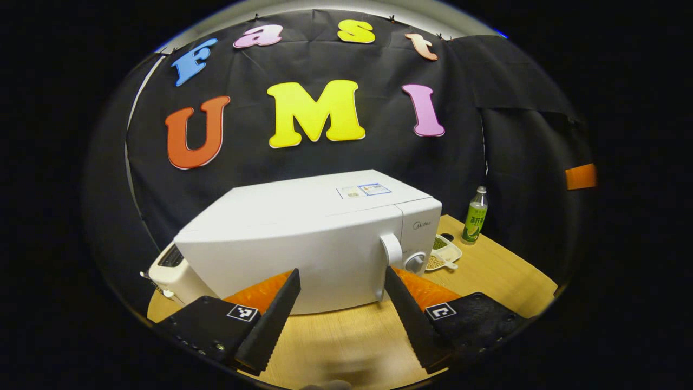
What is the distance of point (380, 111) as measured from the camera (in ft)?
1.915

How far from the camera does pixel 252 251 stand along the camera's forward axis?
0.557ft

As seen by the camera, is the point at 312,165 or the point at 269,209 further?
the point at 312,165

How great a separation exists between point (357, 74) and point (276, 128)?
0.402 metres

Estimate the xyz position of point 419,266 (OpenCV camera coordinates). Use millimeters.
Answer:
(120, 126, 241)

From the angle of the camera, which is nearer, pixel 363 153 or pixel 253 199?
pixel 253 199

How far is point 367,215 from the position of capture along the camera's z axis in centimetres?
20.4

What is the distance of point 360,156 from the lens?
2.002ft

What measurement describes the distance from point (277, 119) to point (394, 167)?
0.472 metres

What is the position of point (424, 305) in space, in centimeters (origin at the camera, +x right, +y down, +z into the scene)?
(4.8, 7.4, 7.7)

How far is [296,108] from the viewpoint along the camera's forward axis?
0.499 m

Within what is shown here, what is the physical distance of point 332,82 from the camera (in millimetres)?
503

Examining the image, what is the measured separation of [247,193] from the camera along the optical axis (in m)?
0.325

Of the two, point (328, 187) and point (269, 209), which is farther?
point (328, 187)

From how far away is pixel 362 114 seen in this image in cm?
57.3

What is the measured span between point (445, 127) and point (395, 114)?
0.827ft

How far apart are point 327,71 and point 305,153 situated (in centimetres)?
38.0
